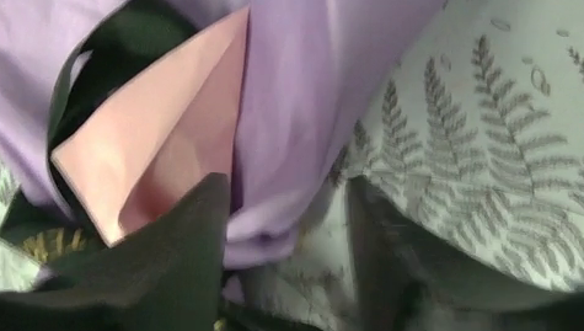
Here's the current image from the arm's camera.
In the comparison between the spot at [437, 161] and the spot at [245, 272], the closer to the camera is the spot at [437, 161].
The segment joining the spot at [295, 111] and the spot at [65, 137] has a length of 7.9cm.
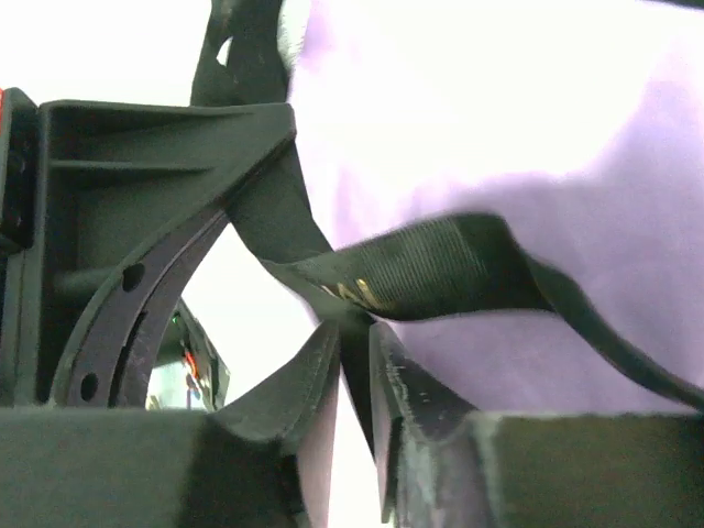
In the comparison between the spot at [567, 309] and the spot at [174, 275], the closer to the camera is the spot at [567, 309].
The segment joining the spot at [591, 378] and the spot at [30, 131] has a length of 18.7cm.
